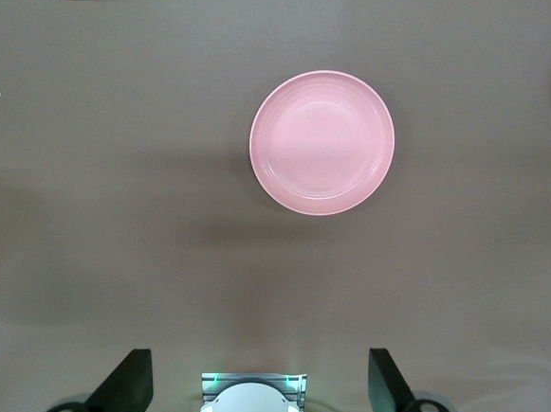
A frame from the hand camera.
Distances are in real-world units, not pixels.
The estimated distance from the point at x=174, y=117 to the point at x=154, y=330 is 36 centimetres.
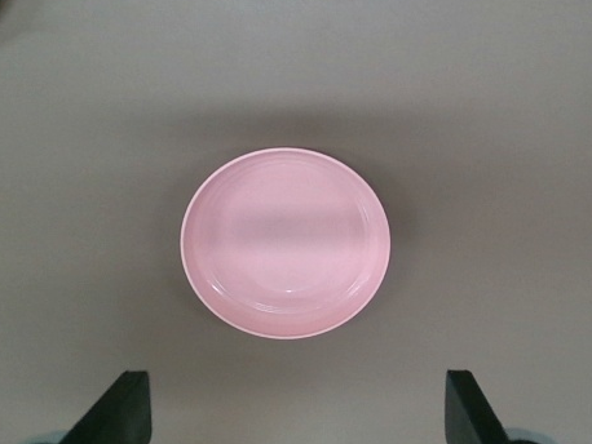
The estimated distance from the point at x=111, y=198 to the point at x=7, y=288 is 15 centimetres.
